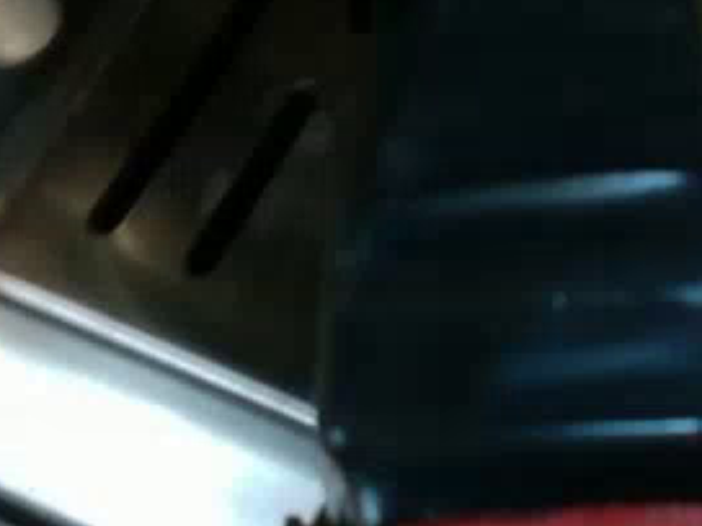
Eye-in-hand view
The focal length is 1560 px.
> Give the depth of the handle at (543,45) relative to the camera.
95 millimetres
> Compare the depth of the surface at (298,496) and the surface at (378,480). Which is farther?
the surface at (298,496)
> farther from camera: the surface at (375,150) than the surface at (45,447)?
no
